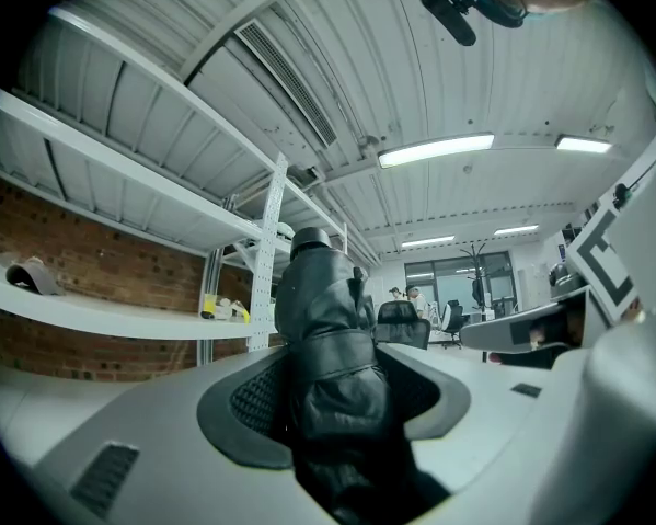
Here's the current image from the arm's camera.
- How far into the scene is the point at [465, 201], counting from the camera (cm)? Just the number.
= 241
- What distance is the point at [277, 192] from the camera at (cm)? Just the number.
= 86
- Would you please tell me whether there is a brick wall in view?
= Yes, there is.
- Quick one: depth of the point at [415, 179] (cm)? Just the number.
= 215
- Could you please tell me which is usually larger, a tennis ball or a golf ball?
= A tennis ball
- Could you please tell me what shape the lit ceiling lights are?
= Long and rectangular
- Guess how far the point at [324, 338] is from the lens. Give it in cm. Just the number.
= 9
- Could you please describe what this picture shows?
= A wide-angle view of a bright workshop or office with a black, leather-like object standing upright in the foreground, metal shelving by a brick wall on the left, and chairs and people in the background.
